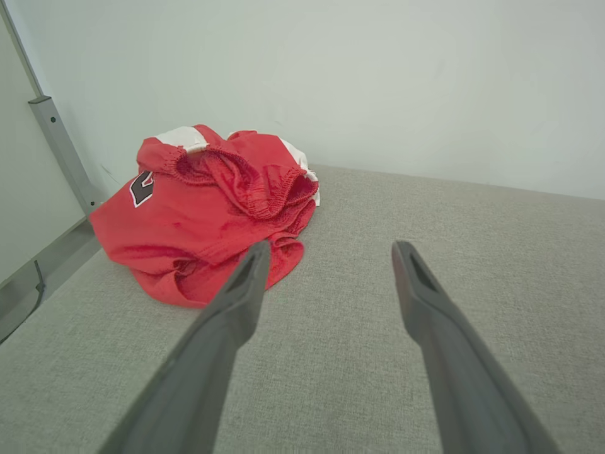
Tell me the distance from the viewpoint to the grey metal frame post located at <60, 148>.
69.5 cm.

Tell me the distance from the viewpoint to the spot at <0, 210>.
61.9 cm.

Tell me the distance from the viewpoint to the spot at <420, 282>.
8.4 cm.

